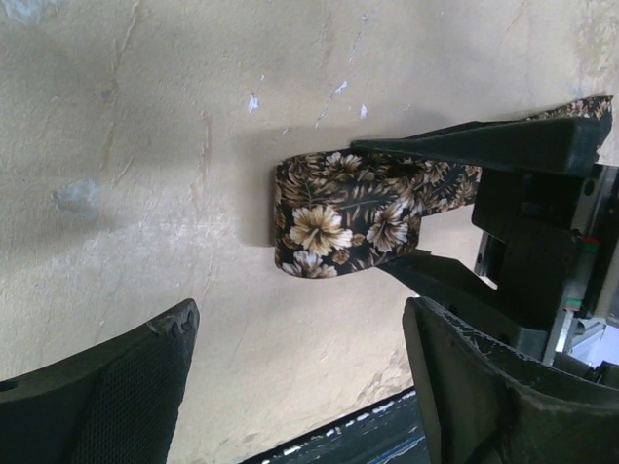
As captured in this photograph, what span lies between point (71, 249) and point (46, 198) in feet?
0.07

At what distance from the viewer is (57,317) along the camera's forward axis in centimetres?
17.7

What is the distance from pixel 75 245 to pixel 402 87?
19.3cm

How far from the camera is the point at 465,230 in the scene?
0.35m

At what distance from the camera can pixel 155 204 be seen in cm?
18.6

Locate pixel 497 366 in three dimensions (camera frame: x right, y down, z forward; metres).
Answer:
(0.039, 0.028, 0.084)

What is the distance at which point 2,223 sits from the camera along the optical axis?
6.13 inches

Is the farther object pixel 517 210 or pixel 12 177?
pixel 517 210

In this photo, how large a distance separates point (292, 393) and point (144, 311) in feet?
0.42

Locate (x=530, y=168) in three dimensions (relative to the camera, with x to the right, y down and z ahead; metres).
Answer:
(0.090, -0.026, 0.165)

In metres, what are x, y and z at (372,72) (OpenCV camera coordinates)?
(0.036, -0.089, 0.233)

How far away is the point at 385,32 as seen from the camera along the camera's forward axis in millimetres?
229

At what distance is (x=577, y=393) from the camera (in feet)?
0.22

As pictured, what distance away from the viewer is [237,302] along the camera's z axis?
230mm

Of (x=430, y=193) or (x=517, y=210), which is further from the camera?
(x=430, y=193)

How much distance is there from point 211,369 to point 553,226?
187 millimetres

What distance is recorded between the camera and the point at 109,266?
18.3 cm

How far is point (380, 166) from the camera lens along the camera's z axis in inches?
8.72

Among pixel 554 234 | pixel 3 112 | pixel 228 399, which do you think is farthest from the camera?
pixel 228 399

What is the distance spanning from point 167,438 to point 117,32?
0.459 ft

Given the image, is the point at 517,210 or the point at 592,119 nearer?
the point at 592,119

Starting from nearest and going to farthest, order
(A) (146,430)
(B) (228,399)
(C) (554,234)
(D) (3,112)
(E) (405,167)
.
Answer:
(A) (146,430) < (D) (3,112) < (C) (554,234) < (E) (405,167) < (B) (228,399)

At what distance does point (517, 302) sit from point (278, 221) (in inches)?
4.66
